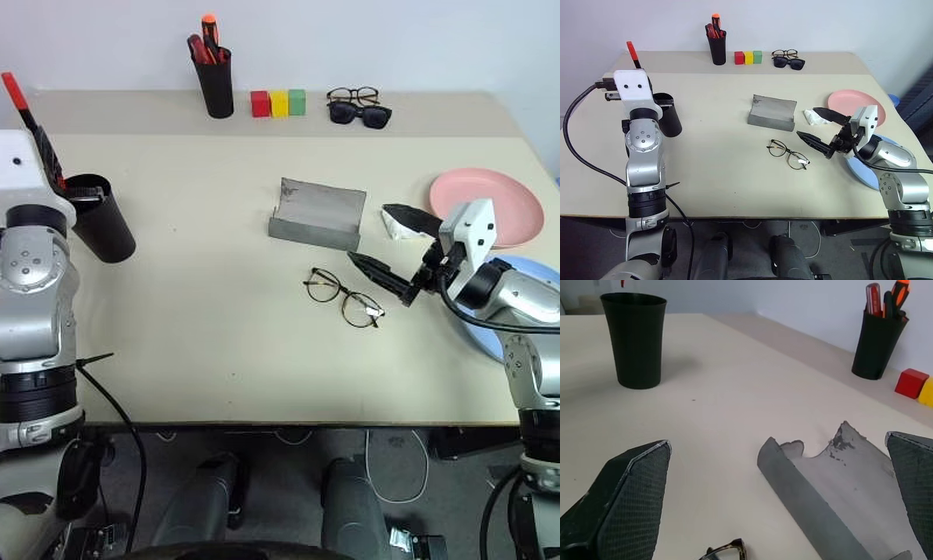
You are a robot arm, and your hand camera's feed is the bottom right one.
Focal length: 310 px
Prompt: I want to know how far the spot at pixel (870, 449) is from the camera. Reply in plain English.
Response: The distance between the camera and the spot at pixel (870, 449) comes out to 12.0 in.

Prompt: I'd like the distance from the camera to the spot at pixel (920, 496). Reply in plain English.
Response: Looking through the camera, the spot at pixel (920, 496) is about 3.2 in away.

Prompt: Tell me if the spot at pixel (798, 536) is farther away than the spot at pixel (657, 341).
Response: No.

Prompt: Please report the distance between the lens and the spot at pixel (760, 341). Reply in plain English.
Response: The depth at the spot at pixel (760, 341) is 28.3 in.

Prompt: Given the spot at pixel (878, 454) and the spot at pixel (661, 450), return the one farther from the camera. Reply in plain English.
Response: Depth comparison of the spot at pixel (878, 454) and the spot at pixel (661, 450): the farther is the spot at pixel (878, 454).

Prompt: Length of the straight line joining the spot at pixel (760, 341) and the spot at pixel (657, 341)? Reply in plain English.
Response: The direct distance between the spot at pixel (760, 341) and the spot at pixel (657, 341) works out to 13.5 in.

